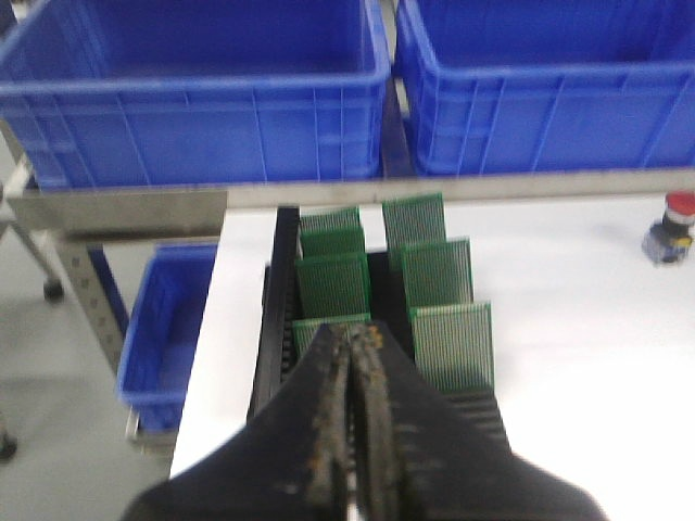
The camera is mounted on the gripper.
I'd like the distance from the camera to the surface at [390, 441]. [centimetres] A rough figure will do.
I'd say 8 cm.
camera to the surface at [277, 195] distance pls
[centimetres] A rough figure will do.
Its depth is about 66 cm.
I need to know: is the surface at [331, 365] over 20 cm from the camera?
No
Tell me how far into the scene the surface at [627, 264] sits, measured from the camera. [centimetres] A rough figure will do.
Its depth is about 58 cm.
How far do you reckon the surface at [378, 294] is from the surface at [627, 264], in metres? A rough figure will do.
That's roughly 0.28 m.
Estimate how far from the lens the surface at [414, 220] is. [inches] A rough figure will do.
20 in.
